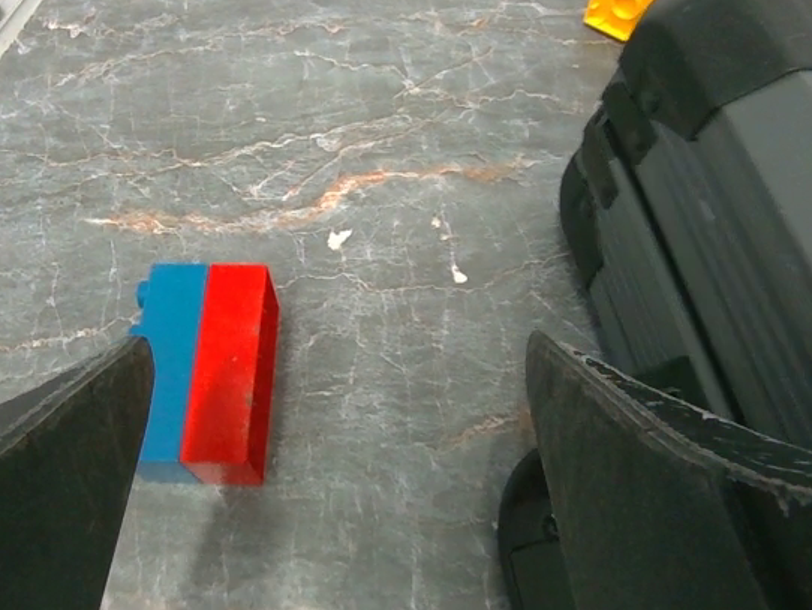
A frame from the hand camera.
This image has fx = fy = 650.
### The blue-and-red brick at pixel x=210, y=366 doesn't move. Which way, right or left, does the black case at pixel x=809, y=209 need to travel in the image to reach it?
left

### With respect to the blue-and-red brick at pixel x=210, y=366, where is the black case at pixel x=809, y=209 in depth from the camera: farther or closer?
closer

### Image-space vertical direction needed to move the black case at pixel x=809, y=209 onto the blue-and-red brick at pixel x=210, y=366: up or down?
down

